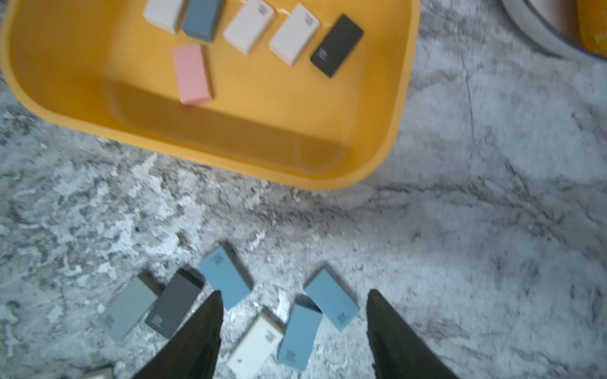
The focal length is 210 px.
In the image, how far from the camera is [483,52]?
0.213 m

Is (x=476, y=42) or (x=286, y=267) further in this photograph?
(x=476, y=42)

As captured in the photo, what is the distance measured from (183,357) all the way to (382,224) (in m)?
0.174

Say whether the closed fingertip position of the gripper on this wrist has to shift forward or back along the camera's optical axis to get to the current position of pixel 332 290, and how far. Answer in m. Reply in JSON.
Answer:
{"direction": "forward", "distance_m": 0.084}

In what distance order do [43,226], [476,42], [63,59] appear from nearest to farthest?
[63,59]
[43,226]
[476,42]

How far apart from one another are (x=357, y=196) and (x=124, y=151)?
0.215 m

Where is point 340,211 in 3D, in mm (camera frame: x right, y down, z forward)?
(41, 23, 194)

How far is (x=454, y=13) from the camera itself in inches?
8.48

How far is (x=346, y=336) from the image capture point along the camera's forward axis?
0.611ft

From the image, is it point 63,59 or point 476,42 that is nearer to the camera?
point 63,59

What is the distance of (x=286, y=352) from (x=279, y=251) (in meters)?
0.075

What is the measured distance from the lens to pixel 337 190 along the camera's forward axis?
0.195m

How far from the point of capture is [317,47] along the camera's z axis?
0.186m

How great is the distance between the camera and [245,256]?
18.8cm

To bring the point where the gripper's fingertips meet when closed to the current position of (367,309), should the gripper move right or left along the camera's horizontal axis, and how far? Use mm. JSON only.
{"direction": "right", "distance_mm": 33}

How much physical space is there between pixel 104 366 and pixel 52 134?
19.3cm

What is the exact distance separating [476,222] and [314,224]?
0.501 ft

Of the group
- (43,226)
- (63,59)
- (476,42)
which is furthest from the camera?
(476,42)

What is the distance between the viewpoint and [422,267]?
7.62 inches

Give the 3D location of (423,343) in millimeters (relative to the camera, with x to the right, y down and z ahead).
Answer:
(39, 46, 65)

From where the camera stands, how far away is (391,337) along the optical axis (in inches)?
2.88

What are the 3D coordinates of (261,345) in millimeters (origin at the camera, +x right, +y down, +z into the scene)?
(-28, 122, 173)

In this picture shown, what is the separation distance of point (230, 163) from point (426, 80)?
0.205 meters

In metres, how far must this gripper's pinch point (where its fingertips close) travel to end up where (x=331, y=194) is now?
0.113

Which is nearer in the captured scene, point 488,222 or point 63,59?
point 63,59

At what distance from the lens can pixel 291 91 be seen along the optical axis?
199 mm

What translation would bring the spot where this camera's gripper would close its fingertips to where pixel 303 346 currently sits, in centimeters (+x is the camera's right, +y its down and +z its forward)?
(0.5, 7.4, 8.0)
